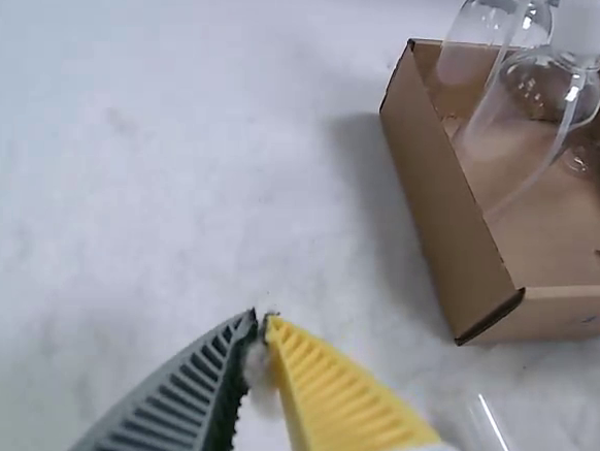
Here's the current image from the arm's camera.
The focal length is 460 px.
**Question:** Can you tell me which is farther away, the point at (22,191) or the point at (219,34)? Tell me briefly.
**Answer:** the point at (219,34)

**Question:** Work out how far the point at (437,429) is from the camera's viewpoint. (Unit: cm) Tell me briefly.
**Answer:** Somewhere near 19.5 centimetres.

**Question:** How far back from the lens is the point at (98,143)? (Unit: cm) Tell me briefly.
**Answer:** Estimated at 24.2 centimetres.

